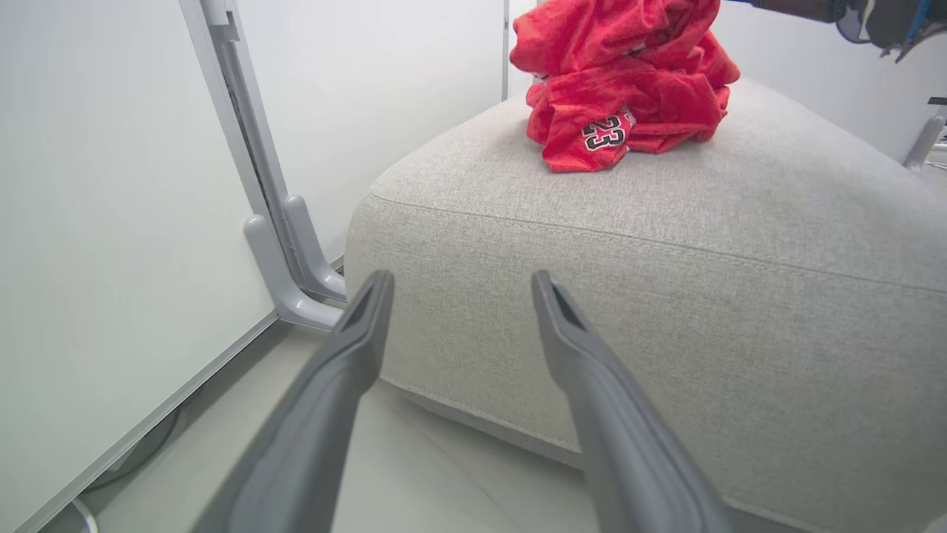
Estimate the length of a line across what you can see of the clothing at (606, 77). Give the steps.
True size ~ 17.1 cm
Edges: (526, 96), (724, 50)
Size in pixels = sqrt((724 - 526)**2 + (96 - 50)**2) = 203 px
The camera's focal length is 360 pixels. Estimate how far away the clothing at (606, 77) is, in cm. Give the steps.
Depth = focal length * true size / size in pixels = 360 * 17.1 / 203 = 30.3 cm
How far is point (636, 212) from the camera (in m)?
0.267
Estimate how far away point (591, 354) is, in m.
0.074
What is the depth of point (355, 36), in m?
0.660
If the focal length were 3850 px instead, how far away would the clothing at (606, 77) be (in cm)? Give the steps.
Depth = focal length * true size / size in pixels = 3850 * 17.1 / 203 = 324.3 cm
